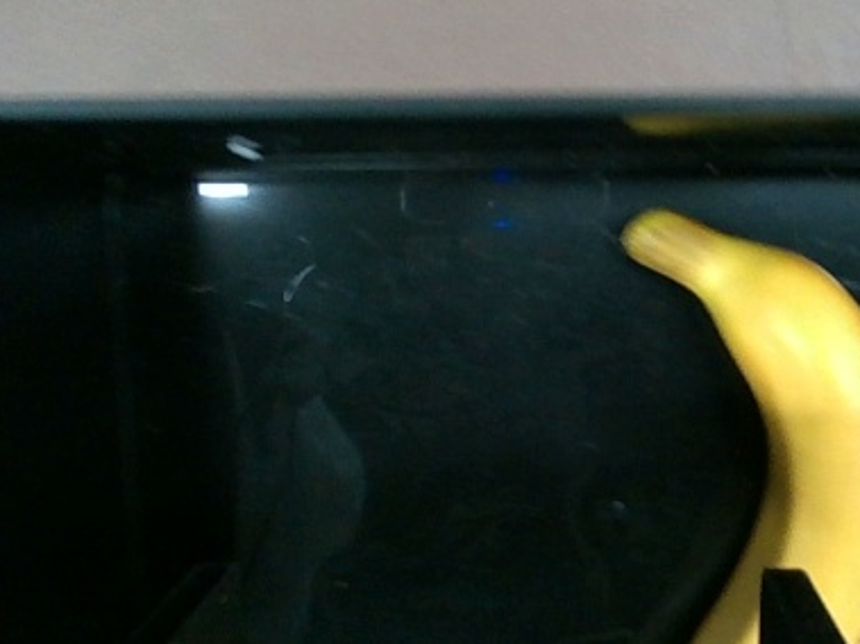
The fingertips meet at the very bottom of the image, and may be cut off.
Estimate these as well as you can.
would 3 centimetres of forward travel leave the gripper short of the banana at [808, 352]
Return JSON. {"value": true}
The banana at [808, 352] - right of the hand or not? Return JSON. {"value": true}
